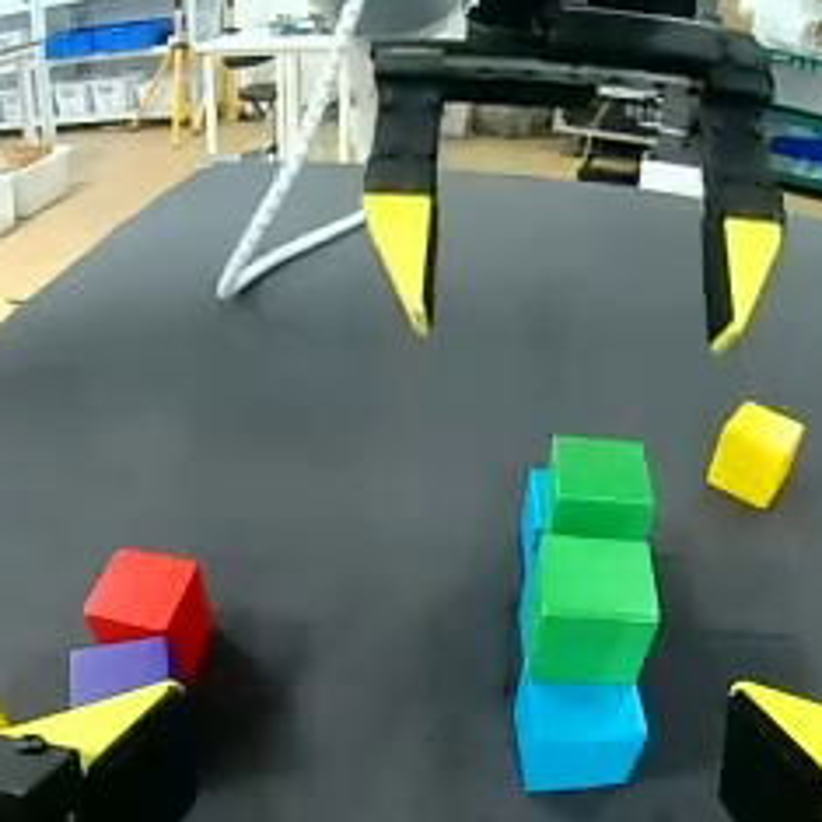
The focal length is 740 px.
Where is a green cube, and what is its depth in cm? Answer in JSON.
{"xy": [596, 477], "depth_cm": 22.3}
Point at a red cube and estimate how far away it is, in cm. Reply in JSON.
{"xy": [148, 592], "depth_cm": 20.6}
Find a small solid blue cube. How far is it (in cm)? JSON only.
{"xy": [582, 732], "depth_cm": 18.2}
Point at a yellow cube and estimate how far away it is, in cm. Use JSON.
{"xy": [753, 459], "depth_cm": 30.2}
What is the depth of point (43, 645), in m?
0.217
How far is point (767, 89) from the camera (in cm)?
21.6
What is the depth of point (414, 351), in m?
0.393
